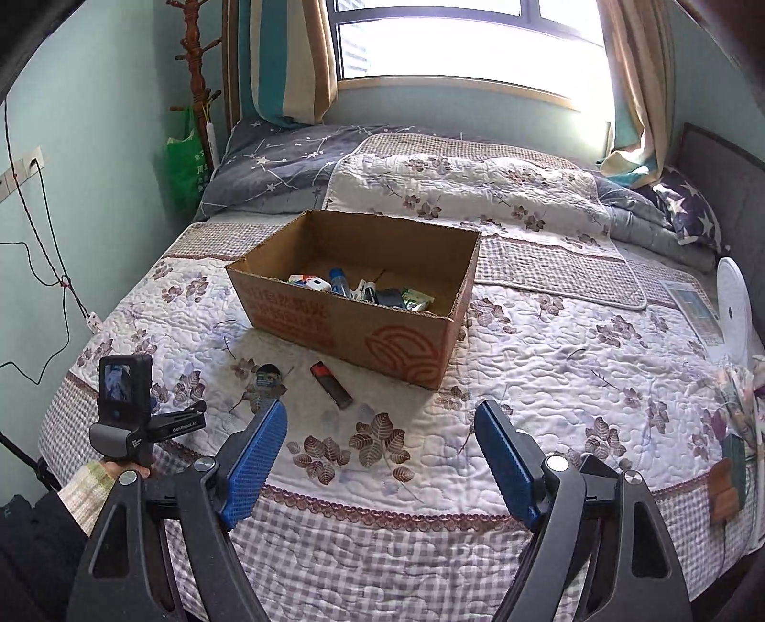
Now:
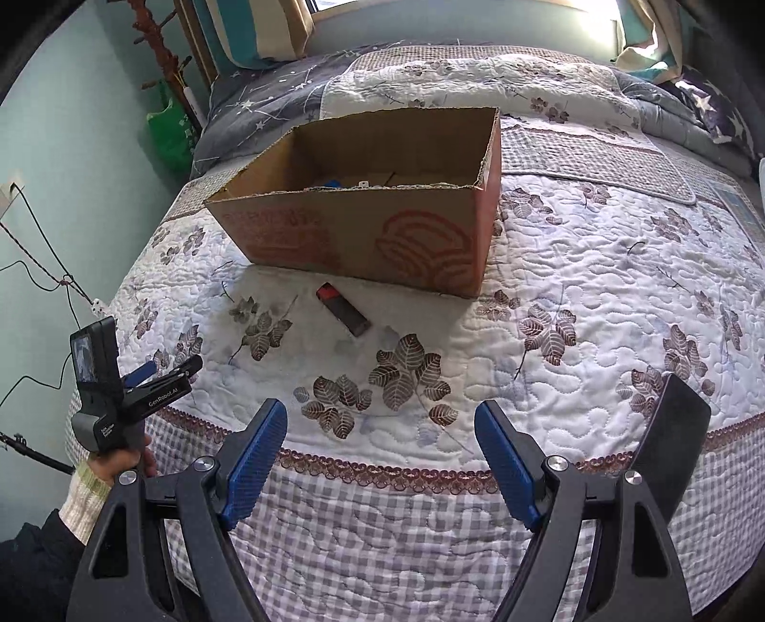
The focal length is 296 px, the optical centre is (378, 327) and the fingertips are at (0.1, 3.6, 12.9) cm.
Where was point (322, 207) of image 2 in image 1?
[330, 306]
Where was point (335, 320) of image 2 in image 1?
[325, 393]
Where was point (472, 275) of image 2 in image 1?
[435, 375]
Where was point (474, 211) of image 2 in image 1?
[444, 335]
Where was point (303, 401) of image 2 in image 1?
[295, 453]
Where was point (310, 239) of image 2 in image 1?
[313, 325]
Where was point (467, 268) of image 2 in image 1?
[433, 370]
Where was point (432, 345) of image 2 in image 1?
[399, 423]
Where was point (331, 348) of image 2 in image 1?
[320, 415]
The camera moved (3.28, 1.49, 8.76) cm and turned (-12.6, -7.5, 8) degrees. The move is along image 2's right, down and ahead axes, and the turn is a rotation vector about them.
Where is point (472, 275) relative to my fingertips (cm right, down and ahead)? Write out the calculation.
In image 1: (435, 375)
Lens distortion: too large to triangulate
Depth by eye ≈ 26.1 cm
Right of the camera ≈ 8.7 cm
Down from the camera ≈ -4.7 cm
From the fingertips = (right, down, depth) - fingertips = (8.7, -4.7, 26.1) - (0.1, 3.6, 12.9) = (8.6, -8.3, 13.2) cm
Between the fingers? no
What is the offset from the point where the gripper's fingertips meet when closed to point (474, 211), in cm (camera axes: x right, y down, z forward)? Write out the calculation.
In image 1: (444, 335)
Lens distortion: too large to triangulate
Depth by eye ≈ 19.7 cm
Right of the camera ≈ 7.0 cm
Down from the camera ≈ -8.5 cm
From the fingertips = (right, down, depth) - fingertips = (7.0, -8.5, 19.7) - (0.1, 3.6, 12.9) = (6.9, -12.1, 6.8) cm
Between the fingers? no
